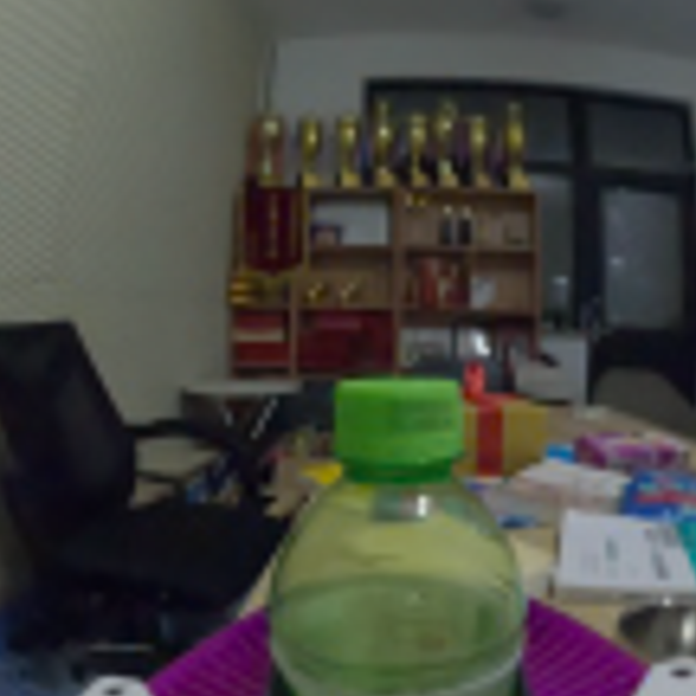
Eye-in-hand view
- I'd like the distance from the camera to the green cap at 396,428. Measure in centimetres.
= 10
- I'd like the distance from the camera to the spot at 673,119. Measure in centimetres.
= 321
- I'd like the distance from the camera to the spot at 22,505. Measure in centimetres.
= 99
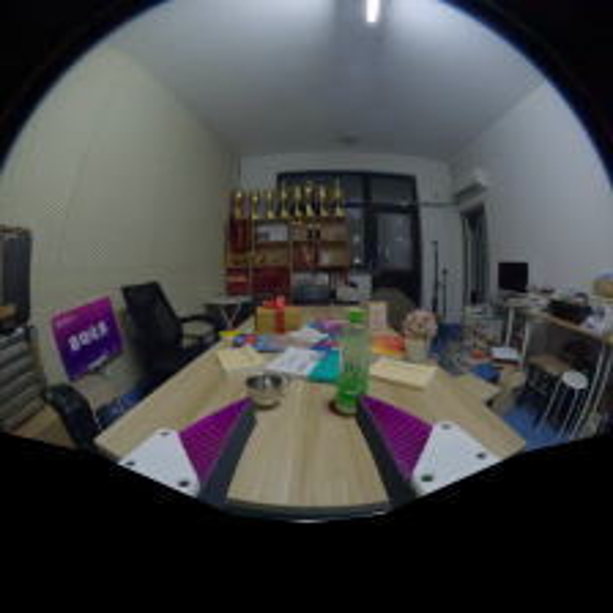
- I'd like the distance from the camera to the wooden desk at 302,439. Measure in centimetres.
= 37
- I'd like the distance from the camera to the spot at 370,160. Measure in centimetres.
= 328
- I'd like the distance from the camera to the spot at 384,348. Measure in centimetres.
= 79
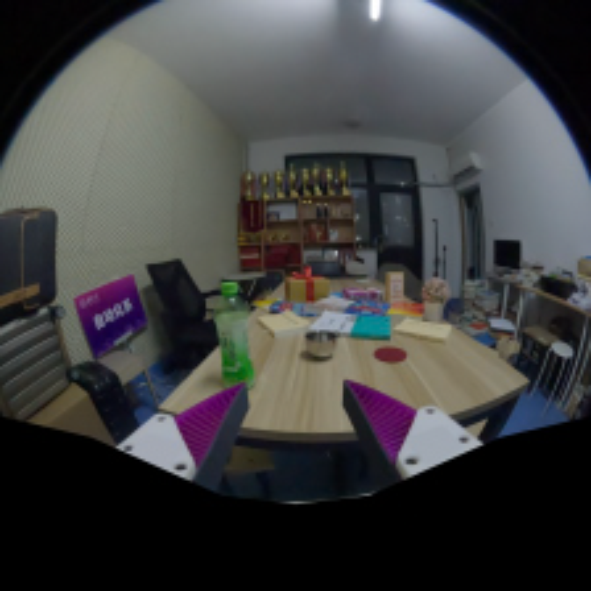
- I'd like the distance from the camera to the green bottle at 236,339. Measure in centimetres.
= 39
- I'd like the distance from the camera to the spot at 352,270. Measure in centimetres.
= 303
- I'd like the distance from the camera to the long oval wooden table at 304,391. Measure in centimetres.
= 42
